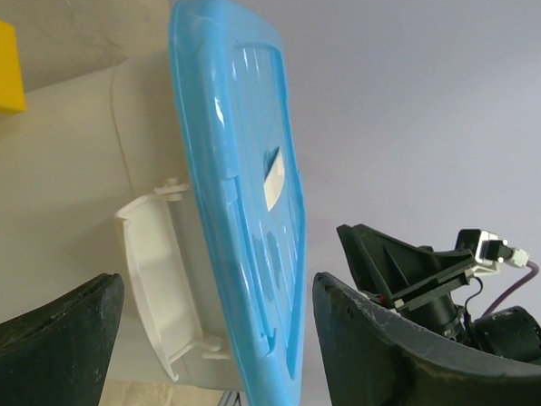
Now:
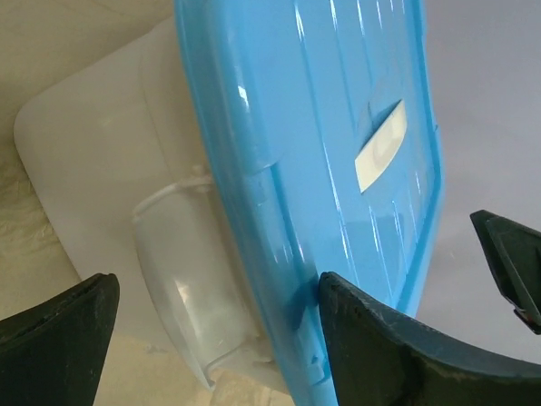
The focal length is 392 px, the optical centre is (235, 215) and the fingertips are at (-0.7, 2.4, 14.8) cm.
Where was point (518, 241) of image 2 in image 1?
[372, 241]
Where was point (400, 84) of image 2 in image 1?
[279, 134]
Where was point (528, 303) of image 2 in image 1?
[382, 286]
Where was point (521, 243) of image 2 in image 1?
[374, 243]
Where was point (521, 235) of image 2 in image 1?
[373, 237]
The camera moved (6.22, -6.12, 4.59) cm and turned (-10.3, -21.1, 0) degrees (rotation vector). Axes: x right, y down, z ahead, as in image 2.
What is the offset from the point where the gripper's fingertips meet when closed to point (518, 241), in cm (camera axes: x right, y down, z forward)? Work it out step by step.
Match in image 1: (372, 241)
Lens distortion: small
Corrected for the turn = (372, 241) rotated by (10.3, 21.1, 0) degrees = (570, 167)
Parallax in y = 167 - 241 = -74 px
Pixels from centre = 167 - 215 = -48 px
Depth = (focal length * move down - pixels from centre * move ahead) / parallax = (392 * (-6.12) - (-48) * 4.59) / (-74) = (-2399.04 - (-220.32)) / (-74) = -2178.72 / (-74) = 29.4 cm
Right of the camera: about 21.5 cm
Down from the camera: about 2.0 cm
Offset = (right, down, depth) - fingertips = (21.5, 2.0, 29.4) - (-0.7, 2.4, 14.8) = (22.2, -0.4, 14.6) cm
Between the fingers? no
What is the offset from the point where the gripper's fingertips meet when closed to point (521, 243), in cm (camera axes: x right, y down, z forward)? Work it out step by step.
Match in image 1: (374, 243)
Lens distortion: small
Corrected for the turn = (374, 243) rotated by (10.3, 21.1, 0) degrees = (573, 170)
Parallax in y = 170 - 243 = -73 px
Pixels from centre = 170 - 215 = -45 px
Depth = (focal length * move down - pixels from centre * move ahead) / parallax = (392 * (-6.12) - (-45) * 4.59) / (-73) = (-2399.04 - (-206.55)) / (-73) = -2192.49 / (-73) = 30.0 cm
Right of the camera: about 22.2 cm
Down from the camera: about 2.2 cm
Offset = (right, down, depth) - fingertips = (22.2, 2.2, 30.0) - (-0.7, 2.4, 14.8) = (22.9, -0.2, 15.2) cm
Between the fingers? no
